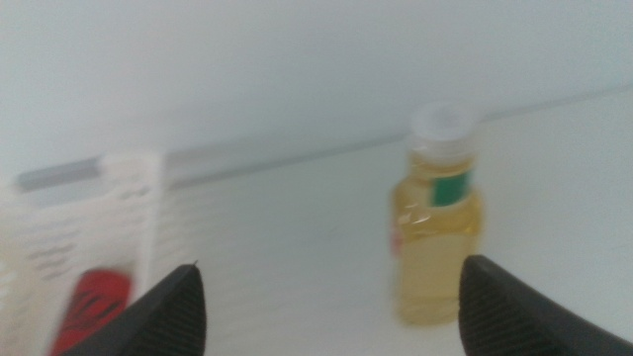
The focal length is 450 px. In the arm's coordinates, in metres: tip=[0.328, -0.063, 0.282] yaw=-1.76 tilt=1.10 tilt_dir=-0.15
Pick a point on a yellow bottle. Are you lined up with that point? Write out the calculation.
Yellow bottle: pixel (434, 222)
Going straight down, the gripper lands: below the picture
Offset right in the picture ~ 0.065 m
Offset up in the picture ~ 0.124 m
Picture right, in the arm's axes = (cos(yaw), sin(yaw)) = (cos(-1.76), sin(-1.76)) = (-0.188, -0.982)
Picture up, in the arm's axes = (-sin(yaw), cos(yaw)) = (0.982, -0.188)
Move = offset right * picture right + offset up * picture up = 0.065 * (-0.188, -0.982) + 0.124 * (0.982, -0.188) = (0.110, -0.087) m
Target = tip + move = (0.328, -0.063) + (0.110, -0.087) = (0.438, -0.150) m
Length of the move = sqrt(0.110**2 + (-0.087)**2) = 0.140 m
Lined up (within 0.02 m)? 0.140 >= 0.02, so no
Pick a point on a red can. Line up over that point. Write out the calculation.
Red can: pixel (94, 309)
Going straight down, the gripper lands: below the picture
Offset right in the picture ~ -0.218 m
Offset up in the picture ~ 0.125 m
Picture right, in the arm's axes = (cos(yaw), sin(yaw)) = (cos(-1.76), sin(-1.76)) = (-0.188, -0.982)
Picture up, in the arm's axes = (-sin(yaw), cos(yaw)) = (0.982, -0.188)
Move = offset right * picture right + offset up * picture up = -0.218 * (-0.188, -0.982) + 0.125 * (0.982, -0.188) = (0.164, 0.191) m
Target = tip + move = (0.328, -0.063) + (0.164, 0.191) = (0.492, 0.128) m
Length of the move = sqrt(0.164**2 + 0.191**2) = 0.252 m
Lined up before moving (within 0.02 m)? 0.252 >= 0.02, so no
